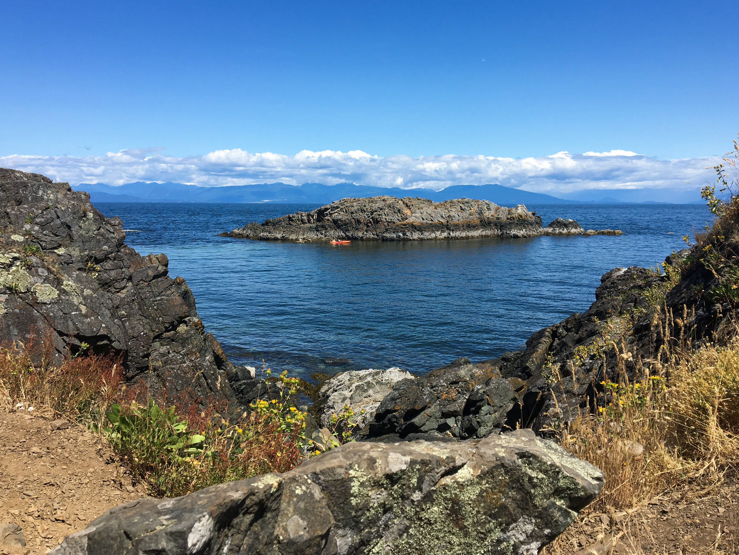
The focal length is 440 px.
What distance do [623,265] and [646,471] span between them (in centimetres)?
5515

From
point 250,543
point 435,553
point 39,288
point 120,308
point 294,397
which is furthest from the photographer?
point 294,397

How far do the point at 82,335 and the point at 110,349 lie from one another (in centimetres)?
64

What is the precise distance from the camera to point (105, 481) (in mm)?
4078

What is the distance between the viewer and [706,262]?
983 centimetres

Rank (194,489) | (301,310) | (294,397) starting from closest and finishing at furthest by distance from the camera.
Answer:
(194,489) → (294,397) → (301,310)

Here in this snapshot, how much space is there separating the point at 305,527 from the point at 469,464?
129 centimetres

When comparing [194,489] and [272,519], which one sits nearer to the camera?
[272,519]

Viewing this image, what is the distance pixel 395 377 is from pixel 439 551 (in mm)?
14105

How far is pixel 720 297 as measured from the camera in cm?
806

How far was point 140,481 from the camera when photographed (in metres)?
4.14

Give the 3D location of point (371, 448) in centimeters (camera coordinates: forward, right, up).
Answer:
(328, 2, -128)

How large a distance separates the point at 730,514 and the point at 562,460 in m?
1.53

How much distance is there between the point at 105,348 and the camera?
9070 millimetres

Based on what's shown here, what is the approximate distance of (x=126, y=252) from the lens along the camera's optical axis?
1221 cm

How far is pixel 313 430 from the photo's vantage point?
39.2 feet

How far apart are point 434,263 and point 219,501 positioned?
53733 mm

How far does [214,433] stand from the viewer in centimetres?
452

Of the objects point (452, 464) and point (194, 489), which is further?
point (194, 489)

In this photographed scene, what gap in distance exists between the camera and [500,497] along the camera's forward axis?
10.8 ft

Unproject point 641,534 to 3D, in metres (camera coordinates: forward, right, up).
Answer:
(3.70, 2.28, -2.16)

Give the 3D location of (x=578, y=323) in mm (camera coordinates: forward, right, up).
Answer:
(18047, 8577, -1903)

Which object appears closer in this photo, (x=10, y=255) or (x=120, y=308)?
(x=10, y=255)
